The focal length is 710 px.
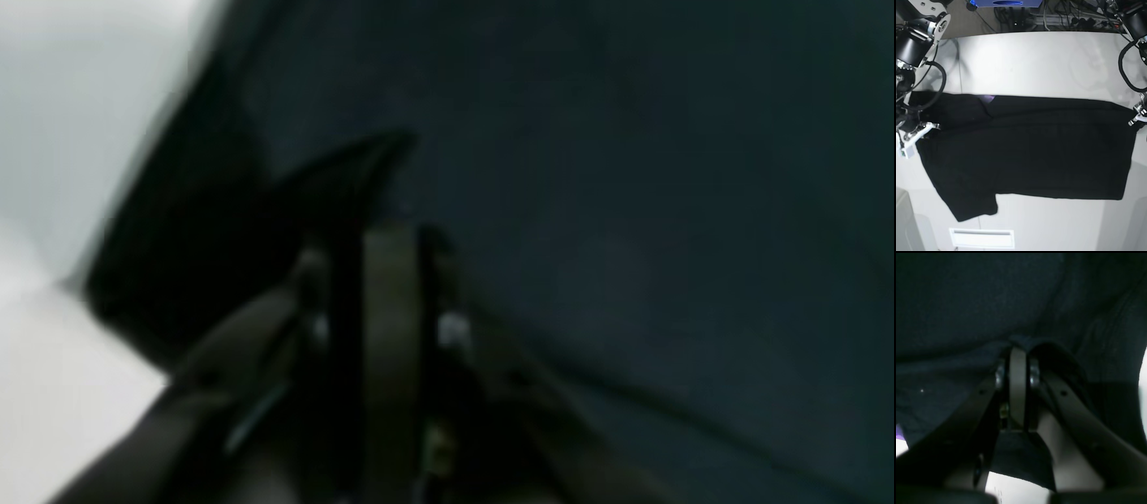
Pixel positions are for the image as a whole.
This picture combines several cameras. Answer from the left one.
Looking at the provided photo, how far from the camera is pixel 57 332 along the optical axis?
16.0 centimetres

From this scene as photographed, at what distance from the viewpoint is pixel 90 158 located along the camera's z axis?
0.168 m

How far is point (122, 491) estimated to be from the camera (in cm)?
6.3

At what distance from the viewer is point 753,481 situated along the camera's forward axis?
0.248 m

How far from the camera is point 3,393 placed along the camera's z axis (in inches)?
6.04

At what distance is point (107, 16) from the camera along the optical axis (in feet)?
0.568

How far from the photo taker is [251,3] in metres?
0.191

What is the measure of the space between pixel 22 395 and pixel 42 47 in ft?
0.276

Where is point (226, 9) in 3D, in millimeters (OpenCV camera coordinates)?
(-60, -66, 189)

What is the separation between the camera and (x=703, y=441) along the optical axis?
24.0 centimetres

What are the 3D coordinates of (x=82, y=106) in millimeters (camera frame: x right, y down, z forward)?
(-91, -36, 168)
